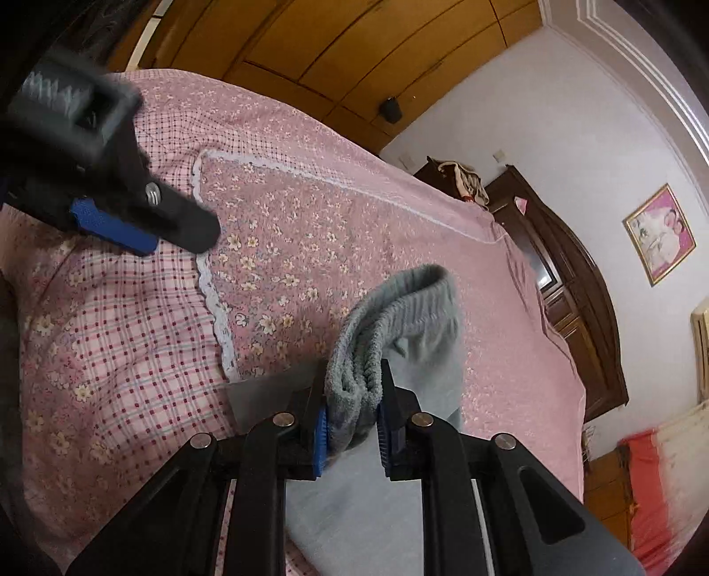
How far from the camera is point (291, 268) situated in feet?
0.645

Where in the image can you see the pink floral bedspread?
(310,231)

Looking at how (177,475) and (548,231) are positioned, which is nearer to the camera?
(177,475)

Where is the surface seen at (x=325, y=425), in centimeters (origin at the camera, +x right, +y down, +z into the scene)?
(-1.0, 4.2, 8.3)

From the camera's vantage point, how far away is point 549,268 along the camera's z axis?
1.628 meters

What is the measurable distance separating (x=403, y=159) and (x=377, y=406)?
2.501 m

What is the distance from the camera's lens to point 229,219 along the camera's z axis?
0.176 m

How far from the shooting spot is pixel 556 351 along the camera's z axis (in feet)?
4.190

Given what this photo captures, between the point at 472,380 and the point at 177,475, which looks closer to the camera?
the point at 177,475

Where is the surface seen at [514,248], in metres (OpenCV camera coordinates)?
(1.039, -0.327, 1.521)

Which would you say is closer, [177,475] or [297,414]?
[177,475]

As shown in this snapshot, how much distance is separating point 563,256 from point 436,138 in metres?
1.448

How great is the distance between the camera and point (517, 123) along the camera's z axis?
159.9cm

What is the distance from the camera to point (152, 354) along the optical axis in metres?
0.098

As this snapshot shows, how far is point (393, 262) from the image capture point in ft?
1.076

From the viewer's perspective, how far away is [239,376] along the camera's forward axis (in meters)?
0.127

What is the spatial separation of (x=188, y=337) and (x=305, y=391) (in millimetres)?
71

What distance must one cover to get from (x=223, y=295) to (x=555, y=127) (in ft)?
8.395
